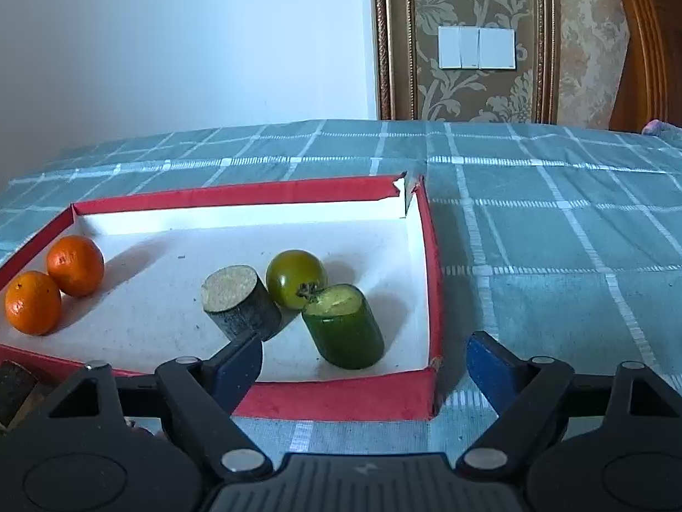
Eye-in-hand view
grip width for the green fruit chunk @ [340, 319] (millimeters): 30
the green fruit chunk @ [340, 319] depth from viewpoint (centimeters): 18.1
